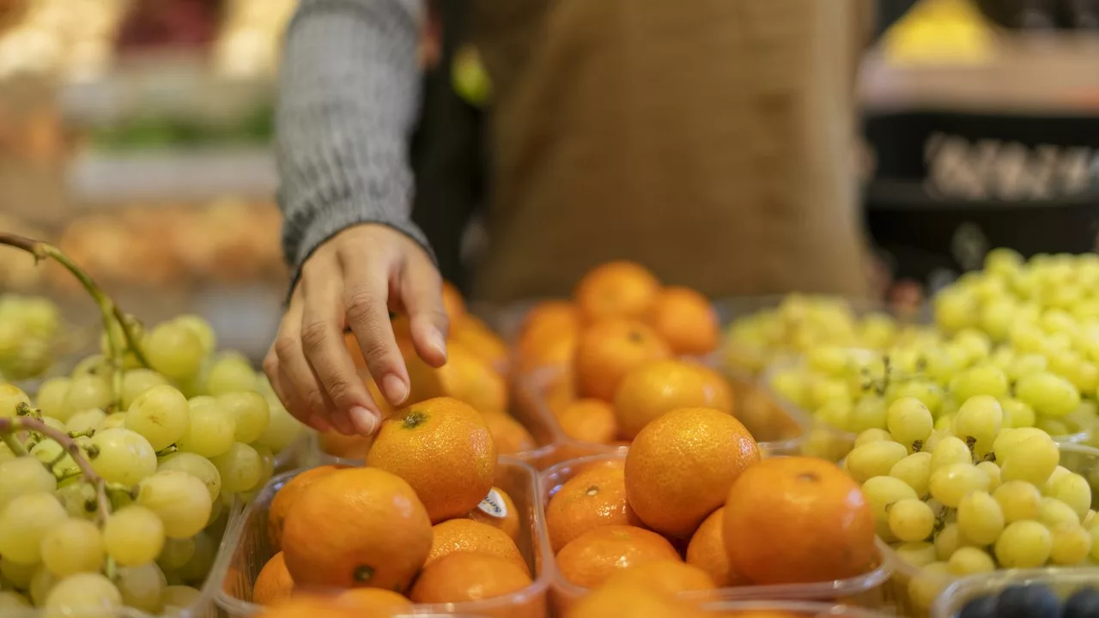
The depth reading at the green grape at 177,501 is five hundred twenty-five millimetres.
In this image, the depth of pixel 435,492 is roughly five hundred seventy millimetres.
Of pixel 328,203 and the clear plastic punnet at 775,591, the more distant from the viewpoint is pixel 328,203.
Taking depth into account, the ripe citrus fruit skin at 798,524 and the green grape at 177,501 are two hundred fifty-eight millimetres apart.
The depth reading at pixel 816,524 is five hundred nine millimetres.
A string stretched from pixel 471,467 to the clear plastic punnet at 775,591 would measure one hundred fifty millimetres.
